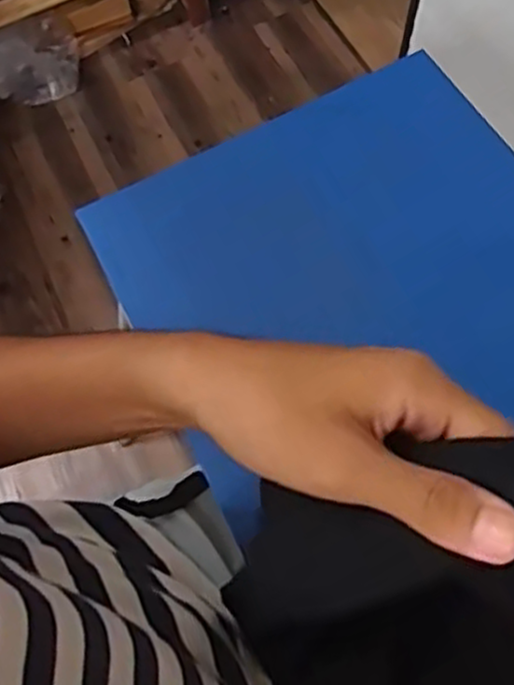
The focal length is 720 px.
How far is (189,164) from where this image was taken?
83.6cm

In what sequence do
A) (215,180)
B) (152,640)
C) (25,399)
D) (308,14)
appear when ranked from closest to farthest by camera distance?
(25,399), (152,640), (215,180), (308,14)

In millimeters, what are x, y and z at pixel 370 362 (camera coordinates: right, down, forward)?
(43, 4, 279)

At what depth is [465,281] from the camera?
96.0 centimetres

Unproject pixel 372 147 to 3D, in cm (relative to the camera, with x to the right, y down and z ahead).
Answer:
(14.6, -24.5, 87.0)

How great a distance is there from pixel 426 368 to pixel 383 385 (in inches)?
0.74

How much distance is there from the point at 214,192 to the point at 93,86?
120.2cm

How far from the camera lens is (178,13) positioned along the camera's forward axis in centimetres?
189.7

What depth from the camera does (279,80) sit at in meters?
1.81

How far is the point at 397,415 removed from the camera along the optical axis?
27.4 centimetres

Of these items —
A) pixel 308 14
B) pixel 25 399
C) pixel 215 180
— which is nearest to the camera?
pixel 25 399

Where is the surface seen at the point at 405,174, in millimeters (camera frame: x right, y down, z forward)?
(191, -216, 897)

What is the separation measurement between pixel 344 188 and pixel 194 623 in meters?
0.57

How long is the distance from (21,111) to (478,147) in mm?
1326

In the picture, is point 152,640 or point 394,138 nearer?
point 152,640

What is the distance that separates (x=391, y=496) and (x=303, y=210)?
68.5cm

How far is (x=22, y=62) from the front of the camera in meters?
1.70

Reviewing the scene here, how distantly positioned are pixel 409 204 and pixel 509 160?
139mm

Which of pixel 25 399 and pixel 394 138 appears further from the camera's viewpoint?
pixel 394 138

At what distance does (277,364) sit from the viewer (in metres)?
0.29

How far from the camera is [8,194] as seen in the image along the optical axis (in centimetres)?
171.6

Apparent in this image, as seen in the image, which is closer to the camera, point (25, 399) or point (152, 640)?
point (25, 399)

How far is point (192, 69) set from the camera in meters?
1.81
